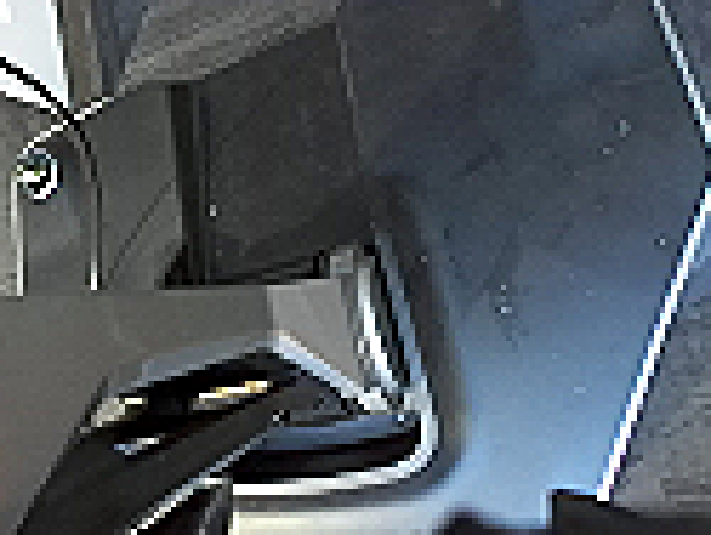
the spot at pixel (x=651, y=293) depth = 0.37 m
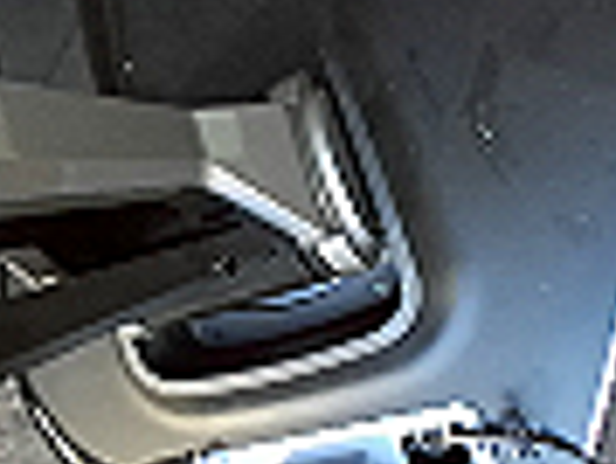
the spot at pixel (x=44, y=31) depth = 0.50 m
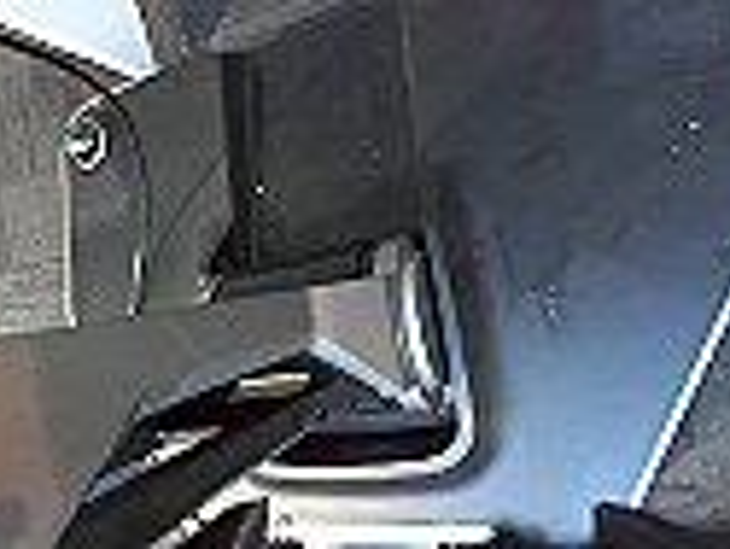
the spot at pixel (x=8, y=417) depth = 0.11 m
